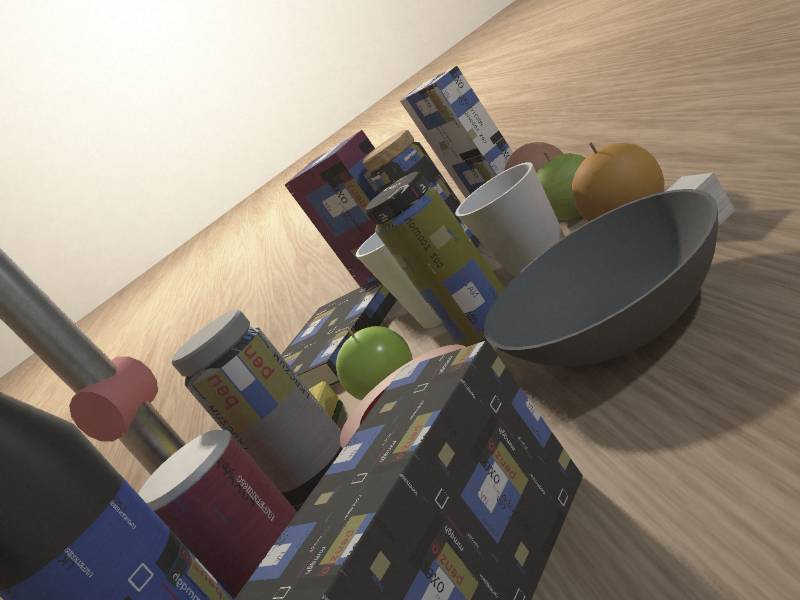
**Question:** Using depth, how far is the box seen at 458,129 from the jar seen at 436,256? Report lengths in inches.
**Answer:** 11.6 inches

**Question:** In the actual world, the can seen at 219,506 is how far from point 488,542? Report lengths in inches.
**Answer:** 7.5 inches

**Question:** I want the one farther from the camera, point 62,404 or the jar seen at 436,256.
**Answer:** point 62,404

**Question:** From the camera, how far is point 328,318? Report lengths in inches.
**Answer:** 38.5 inches

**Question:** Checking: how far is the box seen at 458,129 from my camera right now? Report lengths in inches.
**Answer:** 36.2 inches

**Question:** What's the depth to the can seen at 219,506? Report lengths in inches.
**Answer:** 19.9 inches

